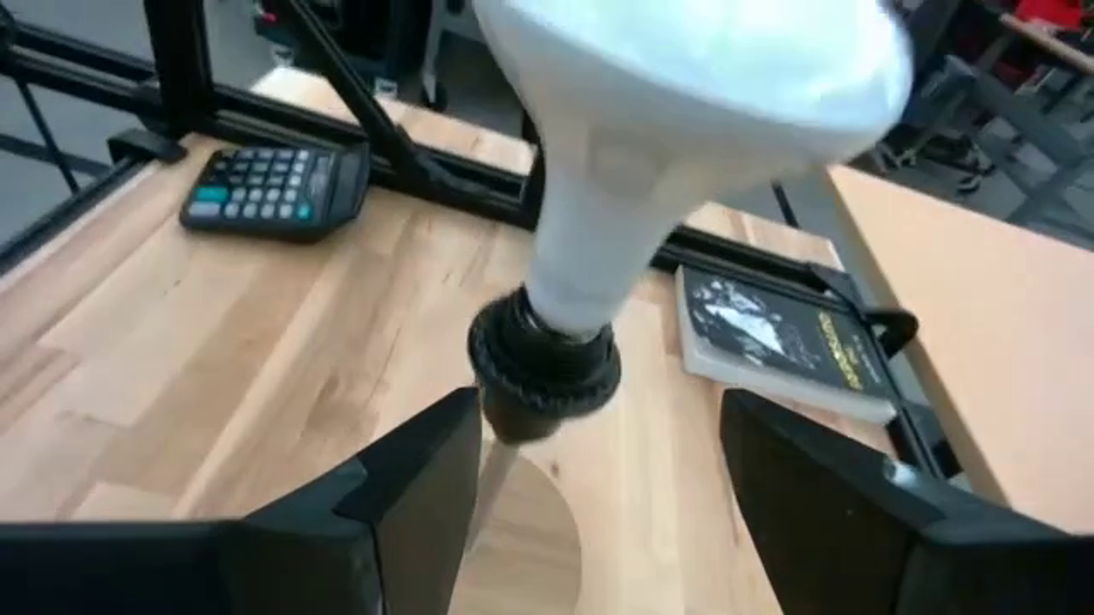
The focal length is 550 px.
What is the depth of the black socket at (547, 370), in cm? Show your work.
Real span ≈ 4.4 cm
Edges: (509, 294), (571, 417)
Apparent span = √((571 - 509)² + (417 - 294)²) = 138 px
Depth = focal length × real span / apparent span = 550 × 4.4 / 138 = 17.5 cm
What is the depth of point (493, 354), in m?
0.176
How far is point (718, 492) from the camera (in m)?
0.415
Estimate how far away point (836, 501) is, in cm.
7.0
